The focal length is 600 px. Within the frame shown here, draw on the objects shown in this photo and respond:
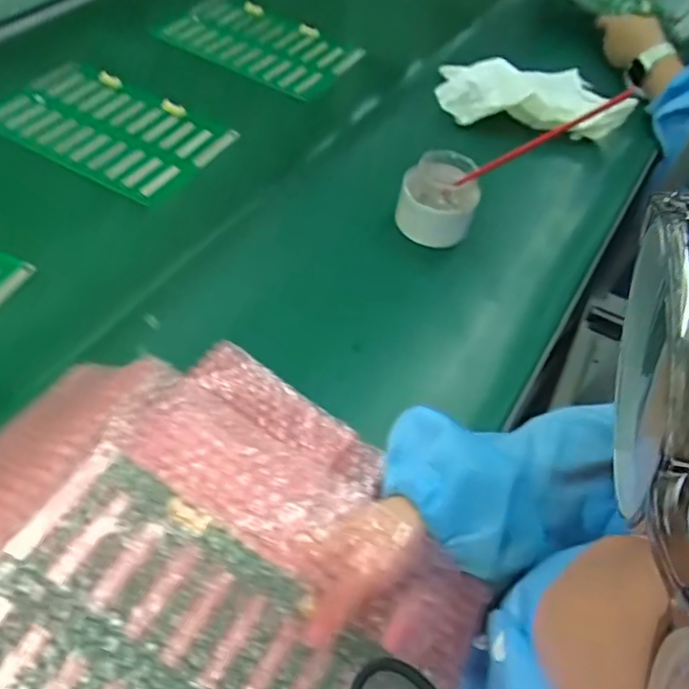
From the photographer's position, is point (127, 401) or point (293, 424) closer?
point (127, 401)

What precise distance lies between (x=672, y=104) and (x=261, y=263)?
2.152 feet

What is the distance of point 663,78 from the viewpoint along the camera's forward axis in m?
1.00

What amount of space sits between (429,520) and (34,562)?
23.3cm

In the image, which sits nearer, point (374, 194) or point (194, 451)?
point (194, 451)

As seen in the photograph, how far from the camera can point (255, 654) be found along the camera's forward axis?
0.35 meters

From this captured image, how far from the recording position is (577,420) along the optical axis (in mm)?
442

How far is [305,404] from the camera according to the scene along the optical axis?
0.51 m

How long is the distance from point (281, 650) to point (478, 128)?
0.75m

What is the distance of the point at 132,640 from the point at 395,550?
15.8cm

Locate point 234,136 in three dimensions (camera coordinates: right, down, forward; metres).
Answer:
(-0.145, -0.273, 0.786)

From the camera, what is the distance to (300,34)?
995 millimetres

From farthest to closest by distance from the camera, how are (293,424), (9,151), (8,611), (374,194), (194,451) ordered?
(374,194), (9,151), (293,424), (194,451), (8,611)

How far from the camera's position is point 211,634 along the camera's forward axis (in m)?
0.35

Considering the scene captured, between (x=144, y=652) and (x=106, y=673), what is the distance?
2.1 cm

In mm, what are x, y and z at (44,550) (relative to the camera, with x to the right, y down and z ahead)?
(-168, 115, 334)

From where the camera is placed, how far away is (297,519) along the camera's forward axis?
14.38 inches

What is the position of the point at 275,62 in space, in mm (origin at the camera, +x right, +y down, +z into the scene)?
(-106, -433, 919)

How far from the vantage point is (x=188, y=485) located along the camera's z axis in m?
0.36

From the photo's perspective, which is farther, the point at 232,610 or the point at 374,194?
the point at 374,194

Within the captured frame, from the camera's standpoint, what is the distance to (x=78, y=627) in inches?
12.95

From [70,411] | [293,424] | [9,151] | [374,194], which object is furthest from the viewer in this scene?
[374,194]

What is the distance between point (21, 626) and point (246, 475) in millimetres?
143
